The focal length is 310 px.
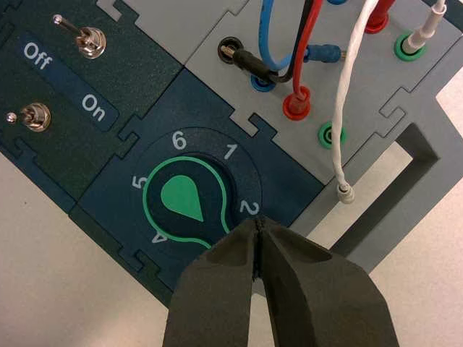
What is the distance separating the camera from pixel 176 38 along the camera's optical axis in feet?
0.540

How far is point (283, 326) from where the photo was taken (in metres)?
0.102

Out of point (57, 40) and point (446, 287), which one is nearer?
point (57, 40)

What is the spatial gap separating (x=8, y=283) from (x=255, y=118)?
0.286 meters

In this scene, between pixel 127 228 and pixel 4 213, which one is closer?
pixel 127 228

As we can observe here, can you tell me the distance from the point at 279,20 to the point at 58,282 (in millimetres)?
282

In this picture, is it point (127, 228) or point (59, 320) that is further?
point (59, 320)

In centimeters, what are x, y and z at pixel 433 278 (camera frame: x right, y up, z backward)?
(15.7, -8.2, -23.4)

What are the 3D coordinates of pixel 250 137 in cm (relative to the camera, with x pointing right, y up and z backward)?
(1.0, 1.9, -16.2)

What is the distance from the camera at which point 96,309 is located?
0.908 feet

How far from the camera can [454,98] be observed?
0.733 ft

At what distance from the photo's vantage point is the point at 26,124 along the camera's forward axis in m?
0.172

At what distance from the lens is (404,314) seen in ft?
0.782

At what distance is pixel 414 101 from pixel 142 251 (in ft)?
0.533

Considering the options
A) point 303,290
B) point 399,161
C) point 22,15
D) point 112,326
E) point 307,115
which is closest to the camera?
point 303,290

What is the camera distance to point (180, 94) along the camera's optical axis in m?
0.166

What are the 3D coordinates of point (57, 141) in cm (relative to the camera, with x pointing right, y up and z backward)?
(-10.0, 1.8, -17.8)

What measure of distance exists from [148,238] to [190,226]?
0.036 metres

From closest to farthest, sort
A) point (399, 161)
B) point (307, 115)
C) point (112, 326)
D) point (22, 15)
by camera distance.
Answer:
point (307, 115) < point (22, 15) < point (399, 161) < point (112, 326)

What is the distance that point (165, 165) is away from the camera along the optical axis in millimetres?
150

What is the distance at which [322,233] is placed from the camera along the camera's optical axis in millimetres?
243

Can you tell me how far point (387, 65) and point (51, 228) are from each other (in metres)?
0.289

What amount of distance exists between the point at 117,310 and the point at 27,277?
3.56 inches
